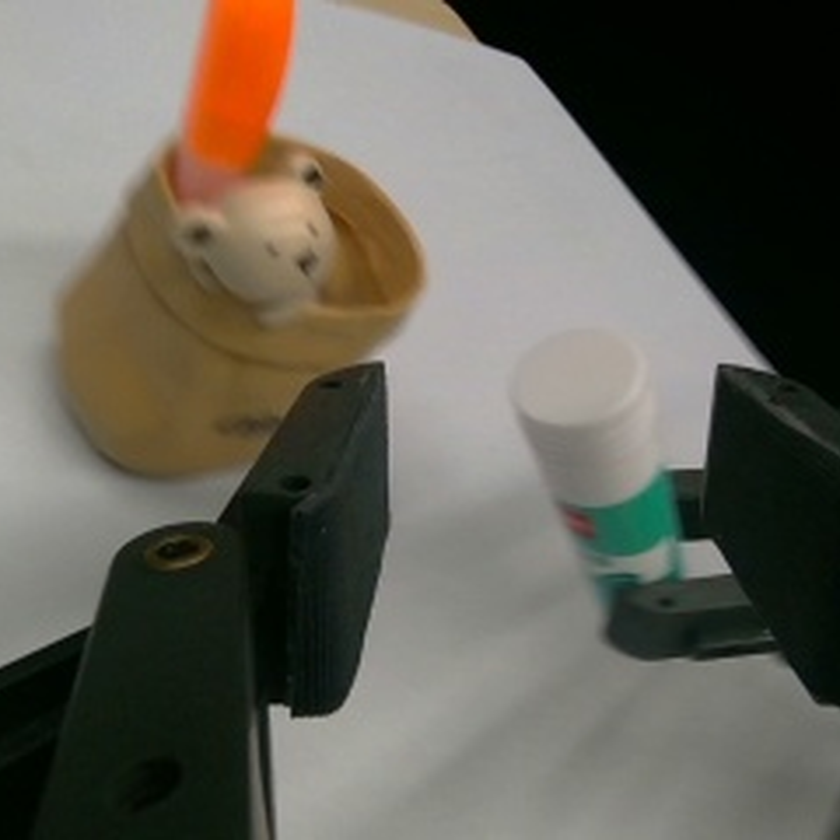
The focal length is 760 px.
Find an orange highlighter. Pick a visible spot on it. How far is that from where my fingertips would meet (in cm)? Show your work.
Where the fingertips would meet: pixel (561, 470), depth ≈ 11.4 cm
Orange highlighter: pixel (211, 152), depth ≈ 16.8 cm
Ahead = object depth - fingertip depth = 16.8 - 11.4 = 5.4 cm
Right of the fingertips ≈ -7.3 cm
Down from the fingertips ≈ -6.7 cm
Straight-line distance = √(ahead² + right² + down²) = √(5.4² + (-7.3)² + (-6.7)²) = 11.3 cm
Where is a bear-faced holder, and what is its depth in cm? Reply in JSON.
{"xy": [190, 358], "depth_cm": 18.4}
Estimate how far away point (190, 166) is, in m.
0.17
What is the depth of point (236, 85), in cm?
15.7
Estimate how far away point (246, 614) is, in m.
0.07
